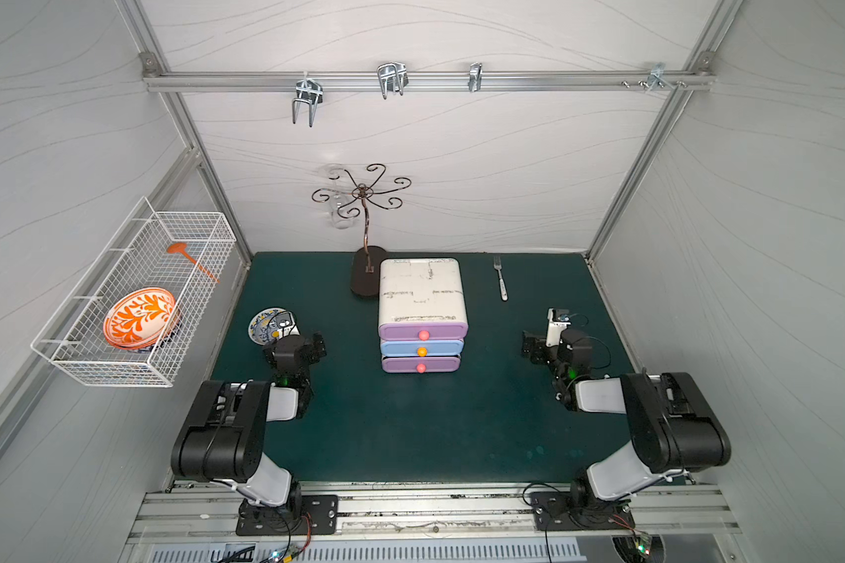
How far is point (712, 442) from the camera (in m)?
0.46
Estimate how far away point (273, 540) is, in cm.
71.5
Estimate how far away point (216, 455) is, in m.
0.45
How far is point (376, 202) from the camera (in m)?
0.90
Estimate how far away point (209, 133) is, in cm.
93.0
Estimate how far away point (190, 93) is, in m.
0.86
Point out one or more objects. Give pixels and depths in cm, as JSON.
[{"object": "blue middle drawer", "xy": [388, 348], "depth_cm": 86.8}, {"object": "metal hook", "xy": [655, 76], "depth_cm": 78.4}, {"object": "blue patterned small bowl", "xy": [258, 325], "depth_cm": 100.3}, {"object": "metal mug tree stand", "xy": [369, 264], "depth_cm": 114.4}, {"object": "orange patterned plate", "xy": [140, 318], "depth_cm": 65.0}, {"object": "white wire basket", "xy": [135, 314], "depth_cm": 64.8}]
